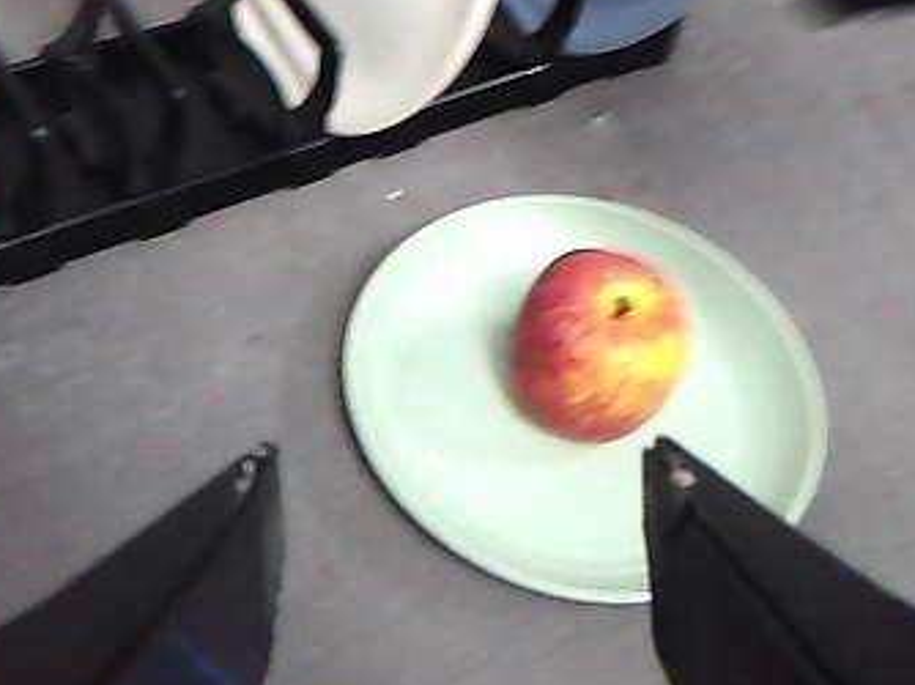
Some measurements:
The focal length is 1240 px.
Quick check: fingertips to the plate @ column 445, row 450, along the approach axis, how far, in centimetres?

33

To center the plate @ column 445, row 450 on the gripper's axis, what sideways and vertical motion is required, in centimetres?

left: 1; down: 19

